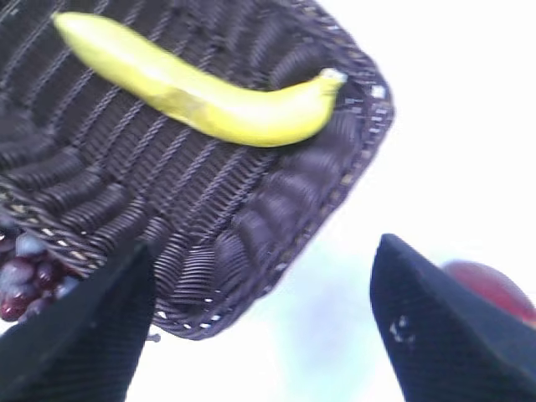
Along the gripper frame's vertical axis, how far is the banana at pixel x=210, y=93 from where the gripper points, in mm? Go 20 millimetres up.
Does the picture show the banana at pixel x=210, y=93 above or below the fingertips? The banana at pixel x=210, y=93 appears above the fingertips in the picture.
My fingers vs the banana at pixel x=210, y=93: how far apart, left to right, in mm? Just about 31 millimetres to the left.
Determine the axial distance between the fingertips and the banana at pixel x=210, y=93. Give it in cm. Approx. 16 centimetres.
